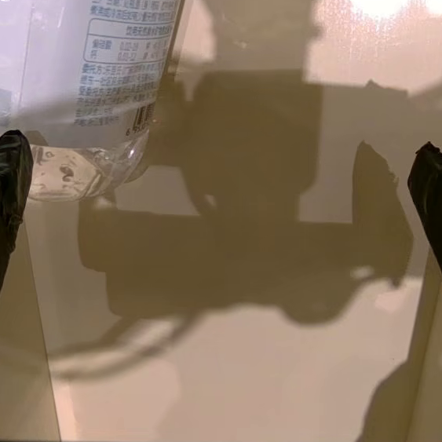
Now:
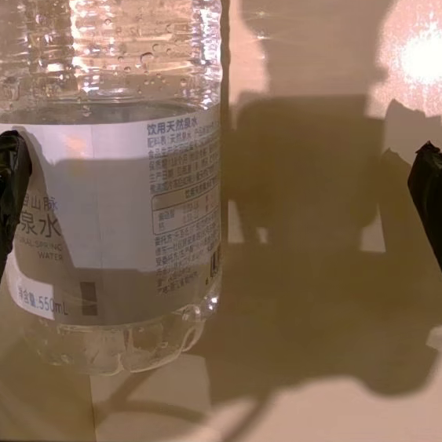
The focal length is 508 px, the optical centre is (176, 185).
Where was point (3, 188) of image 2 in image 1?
on the gripper
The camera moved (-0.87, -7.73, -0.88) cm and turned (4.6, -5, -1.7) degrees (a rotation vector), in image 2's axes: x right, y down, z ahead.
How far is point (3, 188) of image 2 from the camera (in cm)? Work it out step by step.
Same point in image 1: it moves with the camera, so can't triangulate
Estimated depth ≈ 10.8 cm
